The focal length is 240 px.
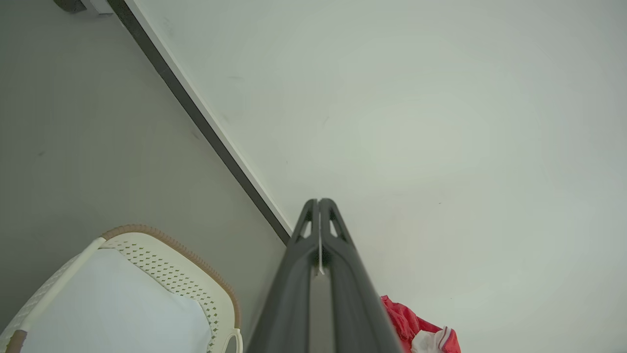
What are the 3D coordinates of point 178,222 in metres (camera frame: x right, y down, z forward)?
(-0.332, 0.087, 0.574)

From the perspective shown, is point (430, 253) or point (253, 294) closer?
point (253, 294)

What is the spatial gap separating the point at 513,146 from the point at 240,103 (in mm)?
780

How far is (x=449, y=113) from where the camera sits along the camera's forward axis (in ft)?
2.07

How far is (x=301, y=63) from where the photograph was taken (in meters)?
0.60

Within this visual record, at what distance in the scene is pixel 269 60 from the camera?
60.9cm

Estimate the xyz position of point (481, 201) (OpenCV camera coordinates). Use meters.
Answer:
(0.540, 0.046, 0.761)

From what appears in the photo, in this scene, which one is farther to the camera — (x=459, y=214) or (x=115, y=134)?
(x=459, y=214)

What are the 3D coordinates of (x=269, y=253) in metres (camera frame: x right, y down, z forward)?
(-0.164, 0.240, 0.862)

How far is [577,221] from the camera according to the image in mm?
754

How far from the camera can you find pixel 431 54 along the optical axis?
0.56m

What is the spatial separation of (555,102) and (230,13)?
84.0 cm

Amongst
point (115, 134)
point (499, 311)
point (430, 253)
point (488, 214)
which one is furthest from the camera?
point (499, 311)

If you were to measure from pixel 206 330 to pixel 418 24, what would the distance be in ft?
2.63

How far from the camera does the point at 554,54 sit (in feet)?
1.73

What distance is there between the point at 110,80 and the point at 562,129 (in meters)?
1.14

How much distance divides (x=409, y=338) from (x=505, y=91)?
0.67 meters

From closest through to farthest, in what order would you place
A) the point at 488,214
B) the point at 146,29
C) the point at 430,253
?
the point at 146,29 < the point at 488,214 < the point at 430,253

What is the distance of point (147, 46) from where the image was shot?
2.012 feet

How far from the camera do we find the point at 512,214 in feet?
2.54

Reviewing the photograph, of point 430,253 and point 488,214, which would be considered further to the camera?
point 430,253

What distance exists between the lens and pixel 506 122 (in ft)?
2.05

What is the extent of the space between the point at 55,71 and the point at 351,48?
61.7 centimetres
